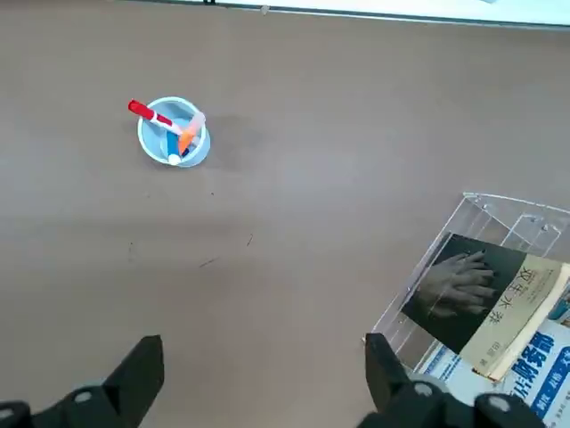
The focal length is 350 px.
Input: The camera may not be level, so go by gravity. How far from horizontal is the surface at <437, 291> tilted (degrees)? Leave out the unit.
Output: 81
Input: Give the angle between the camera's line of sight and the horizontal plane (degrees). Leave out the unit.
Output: 85
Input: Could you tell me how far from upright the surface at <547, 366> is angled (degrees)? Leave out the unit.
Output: 13
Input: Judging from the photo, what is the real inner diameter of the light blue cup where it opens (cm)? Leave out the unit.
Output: 8
